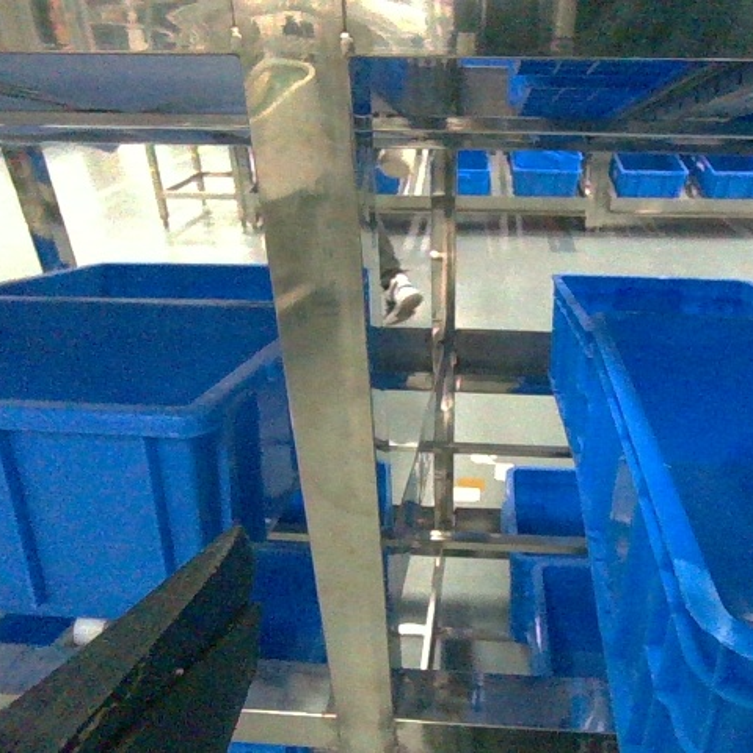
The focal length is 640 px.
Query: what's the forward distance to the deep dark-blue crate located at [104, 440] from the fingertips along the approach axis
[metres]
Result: about 0.260 m
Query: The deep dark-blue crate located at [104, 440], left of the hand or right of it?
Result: left
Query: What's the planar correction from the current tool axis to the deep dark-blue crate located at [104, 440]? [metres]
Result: 0.237 m left; 0.162 m down
